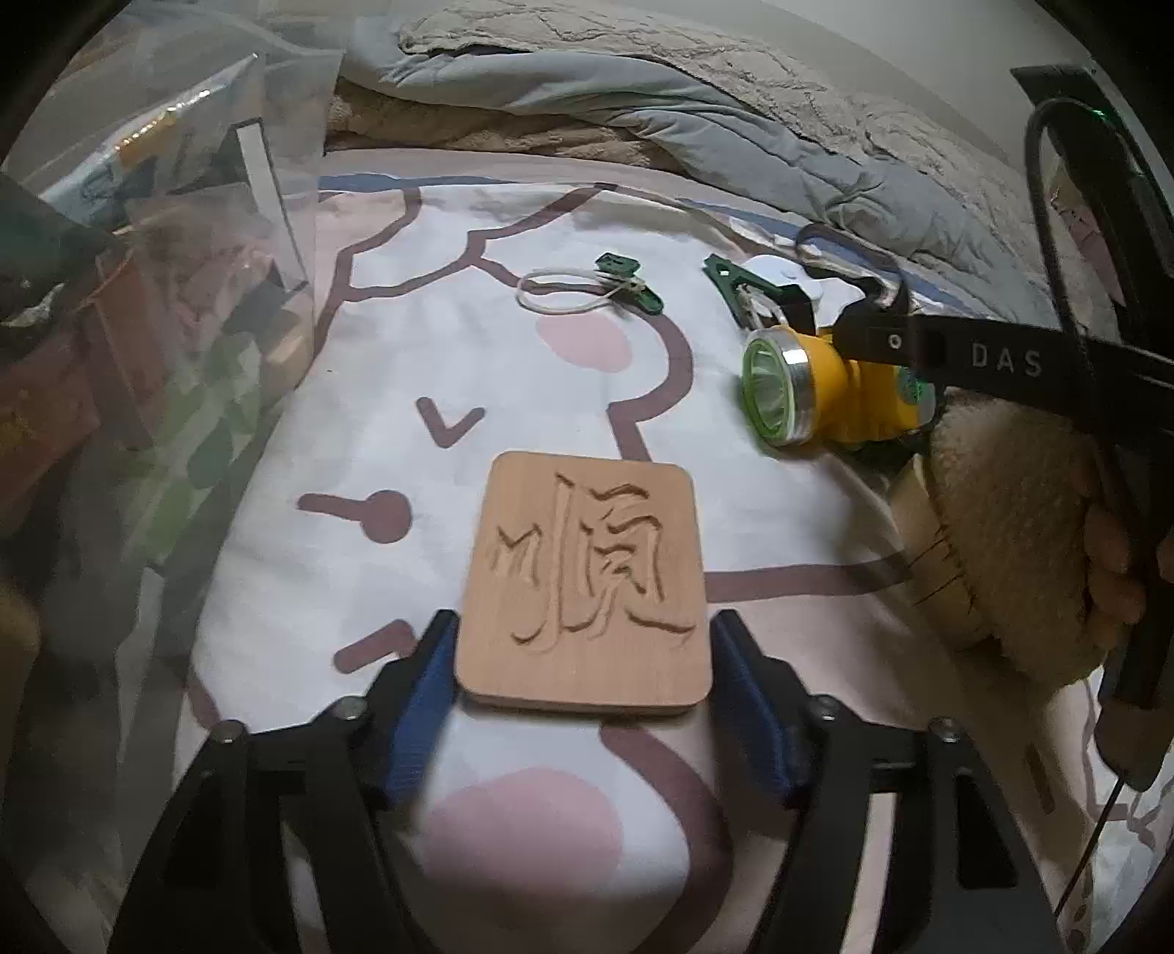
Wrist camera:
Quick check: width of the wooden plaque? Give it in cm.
That'd be about 6.0 centimetres.
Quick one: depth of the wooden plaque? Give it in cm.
I'd say 11.0 centimetres.
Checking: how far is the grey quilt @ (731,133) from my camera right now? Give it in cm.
The camera is 39.8 centimetres from the grey quilt.
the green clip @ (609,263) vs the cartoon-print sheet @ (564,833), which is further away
The green clip is further away.
